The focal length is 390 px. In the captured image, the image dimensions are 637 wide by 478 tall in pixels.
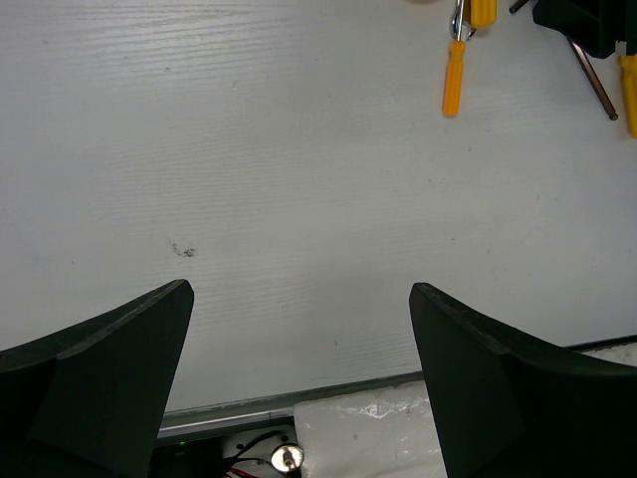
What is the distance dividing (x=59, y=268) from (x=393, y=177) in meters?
0.260

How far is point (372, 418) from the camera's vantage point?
1.161 ft

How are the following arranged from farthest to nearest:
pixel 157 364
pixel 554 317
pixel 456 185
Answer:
pixel 554 317 > pixel 456 185 > pixel 157 364

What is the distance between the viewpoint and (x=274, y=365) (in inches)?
12.98

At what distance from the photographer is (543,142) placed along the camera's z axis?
0.310 meters

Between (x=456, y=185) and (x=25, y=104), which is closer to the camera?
(x=25, y=104)

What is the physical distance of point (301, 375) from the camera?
336 millimetres

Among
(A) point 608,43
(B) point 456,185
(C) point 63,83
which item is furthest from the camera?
(B) point 456,185

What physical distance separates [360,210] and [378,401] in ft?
0.577

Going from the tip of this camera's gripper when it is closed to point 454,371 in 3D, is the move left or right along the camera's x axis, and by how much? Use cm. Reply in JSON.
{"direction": "right", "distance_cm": 4.3}

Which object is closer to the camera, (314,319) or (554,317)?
(314,319)

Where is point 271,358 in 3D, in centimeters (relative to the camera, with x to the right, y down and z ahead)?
(-3.6, 9.5, 32.7)

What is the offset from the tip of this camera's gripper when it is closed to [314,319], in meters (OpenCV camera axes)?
(0.005, 0.044, 0.174)

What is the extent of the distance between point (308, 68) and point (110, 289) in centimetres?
21.9

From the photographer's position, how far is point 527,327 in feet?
1.163

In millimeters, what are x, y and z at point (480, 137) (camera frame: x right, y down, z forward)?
(130, -84, 302)

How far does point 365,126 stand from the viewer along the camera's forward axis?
28.8cm

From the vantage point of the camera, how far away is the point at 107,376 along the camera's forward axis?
91 mm

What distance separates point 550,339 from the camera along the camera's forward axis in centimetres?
36.2

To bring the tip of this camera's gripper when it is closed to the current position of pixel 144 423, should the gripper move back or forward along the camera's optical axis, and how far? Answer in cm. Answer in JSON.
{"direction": "back", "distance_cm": 3.9}

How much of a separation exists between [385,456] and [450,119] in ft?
1.009

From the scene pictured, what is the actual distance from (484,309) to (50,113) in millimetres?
368

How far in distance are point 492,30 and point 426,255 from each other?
0.175 meters

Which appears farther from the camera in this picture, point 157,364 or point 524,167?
point 524,167

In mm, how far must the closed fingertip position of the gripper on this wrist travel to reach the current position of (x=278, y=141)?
163

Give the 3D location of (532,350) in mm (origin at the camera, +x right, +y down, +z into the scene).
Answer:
(46, 22, 81)

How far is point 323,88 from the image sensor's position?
277 millimetres
